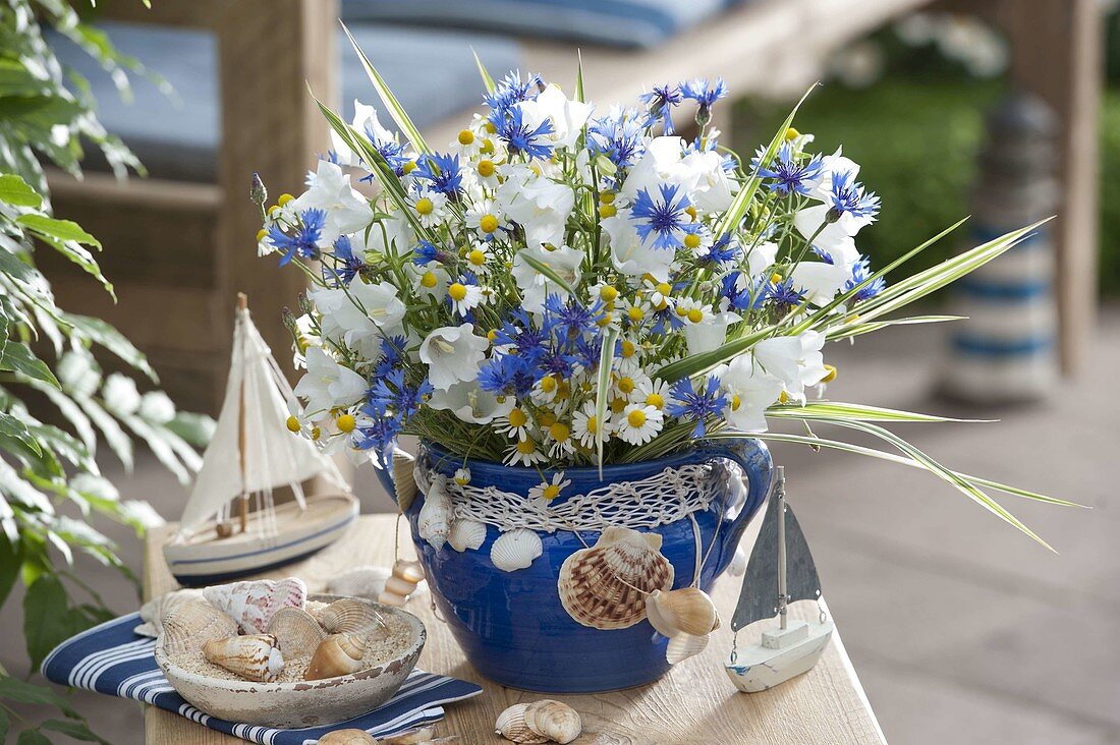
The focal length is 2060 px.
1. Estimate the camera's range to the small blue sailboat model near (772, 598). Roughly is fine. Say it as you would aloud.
four feet
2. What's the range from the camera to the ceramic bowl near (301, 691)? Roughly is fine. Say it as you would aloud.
four feet
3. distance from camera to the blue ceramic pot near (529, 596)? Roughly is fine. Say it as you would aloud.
four feet
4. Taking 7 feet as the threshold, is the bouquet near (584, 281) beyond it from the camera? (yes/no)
no
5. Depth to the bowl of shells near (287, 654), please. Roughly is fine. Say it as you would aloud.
four feet
